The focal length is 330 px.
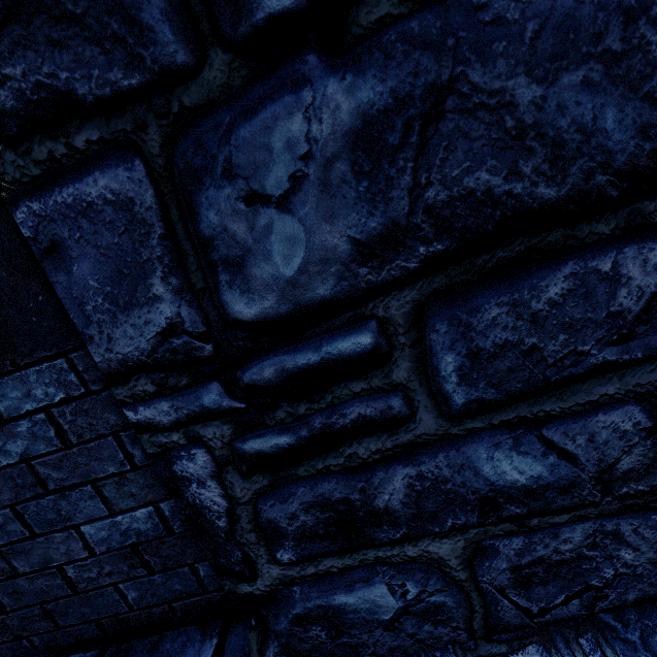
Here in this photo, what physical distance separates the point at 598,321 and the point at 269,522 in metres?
1.21

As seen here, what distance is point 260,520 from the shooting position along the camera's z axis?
1147 millimetres

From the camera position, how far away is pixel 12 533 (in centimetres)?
123

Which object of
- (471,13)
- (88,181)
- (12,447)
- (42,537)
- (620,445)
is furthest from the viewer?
(42,537)

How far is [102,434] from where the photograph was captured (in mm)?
1105

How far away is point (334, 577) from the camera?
1215 millimetres

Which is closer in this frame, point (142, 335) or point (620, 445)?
point (142, 335)

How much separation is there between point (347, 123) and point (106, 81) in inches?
23.0

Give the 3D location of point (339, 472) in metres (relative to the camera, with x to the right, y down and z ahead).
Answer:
(0.04, 0.48, 1.09)

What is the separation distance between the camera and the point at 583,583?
1208mm

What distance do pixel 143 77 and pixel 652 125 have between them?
1.24m

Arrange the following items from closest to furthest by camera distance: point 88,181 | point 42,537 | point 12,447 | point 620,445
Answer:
point 88,181 → point 620,445 → point 12,447 → point 42,537

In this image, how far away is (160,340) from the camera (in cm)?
97

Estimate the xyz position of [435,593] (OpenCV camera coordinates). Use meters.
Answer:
(0.40, 0.99, 1.23)

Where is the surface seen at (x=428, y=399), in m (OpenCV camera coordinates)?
(0.31, 0.22, 1.01)

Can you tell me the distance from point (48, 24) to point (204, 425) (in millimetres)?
1079

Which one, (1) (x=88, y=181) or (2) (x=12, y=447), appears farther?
(2) (x=12, y=447)

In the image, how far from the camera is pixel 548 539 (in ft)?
3.79

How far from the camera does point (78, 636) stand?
1372mm

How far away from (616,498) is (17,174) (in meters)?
2.04

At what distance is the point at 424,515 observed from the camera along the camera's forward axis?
113 cm

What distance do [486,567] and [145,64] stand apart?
1842 millimetres

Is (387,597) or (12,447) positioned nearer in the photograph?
(12,447)
